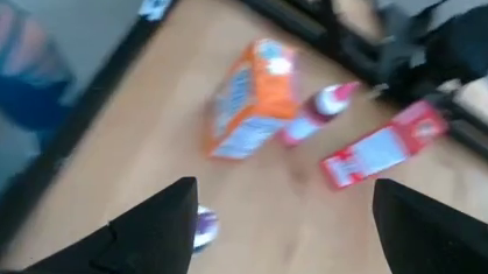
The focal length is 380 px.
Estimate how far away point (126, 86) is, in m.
0.397
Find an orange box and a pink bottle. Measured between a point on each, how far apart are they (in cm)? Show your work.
Orange box: at (254, 105), depth ≈ 31.3 cm
Pink bottle: at (324, 105), depth ≈ 38.9 cm
Offset in the image plane ≈ 7.2 cm
Depth offset = 38.9 − 31.3 = 7.6 cm
Total distance = √(offset in the image plane² + depth offset²) = √(7.2² + 7.6²) = 10.5 cm
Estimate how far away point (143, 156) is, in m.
0.373
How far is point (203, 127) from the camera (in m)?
0.416
